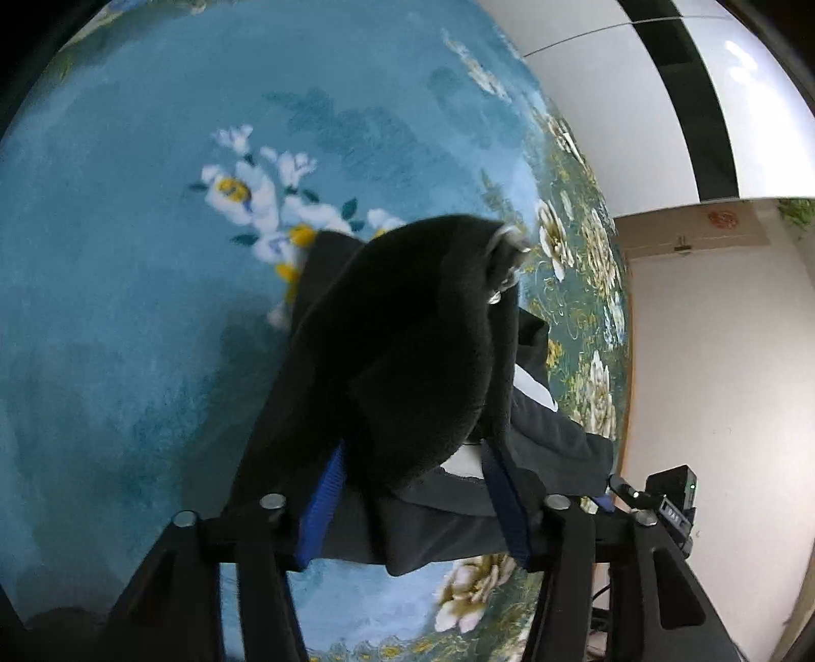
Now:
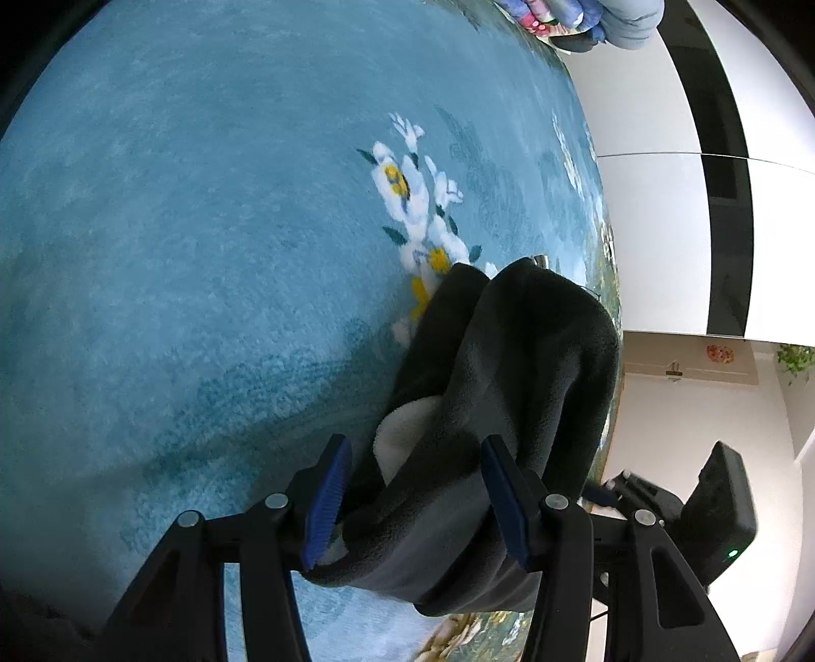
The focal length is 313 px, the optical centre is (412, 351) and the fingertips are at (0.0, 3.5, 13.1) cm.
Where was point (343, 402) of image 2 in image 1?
[242, 403]
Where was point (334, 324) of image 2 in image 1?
[210, 341]
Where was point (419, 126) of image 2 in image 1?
[246, 124]
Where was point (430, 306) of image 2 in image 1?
[301, 283]
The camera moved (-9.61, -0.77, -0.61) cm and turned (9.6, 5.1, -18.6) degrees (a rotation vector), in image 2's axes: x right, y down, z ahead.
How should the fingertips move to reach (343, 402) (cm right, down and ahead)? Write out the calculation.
Same point in image 1: (242, 403)
Lens distortion: too large to triangulate
Estimated depth ~ 17.1 cm
Right of the camera = (x - centre x) * depth / focal length = (343 - 412) * 17.1 / 313 = -3.8 cm
Down from the camera = (y - centre y) * depth / focal length = (402 - 351) * 17.1 / 313 = 2.8 cm
From the fingertips = (right, down, depth) - fingertips = (-3.8, 2.8, 17.1) - (0.0, 3.5, 13.1) = (-3.8, -0.7, 4.0) cm
Is that point where the fingertips would close? no
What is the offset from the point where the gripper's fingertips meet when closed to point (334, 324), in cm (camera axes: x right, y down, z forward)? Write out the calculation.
Same point in image 1: (210, 341)
Lens distortion: too large to triangulate
Estimated depth ~ 16.5 cm
Right of the camera = (x - centre x) * depth / focal length = (334 - 412) * 16.5 / 313 = -4.1 cm
Down from the camera = (y - centre y) * depth / focal length = (324 - 351) * 16.5 / 313 = -1.4 cm
From the fingertips = (right, down, depth) - fingertips = (-4.1, -1.4, 16.5) - (0.0, 3.5, 13.1) = (-4.1, -4.9, 3.4) cm
Is that point where the fingertips would close? no
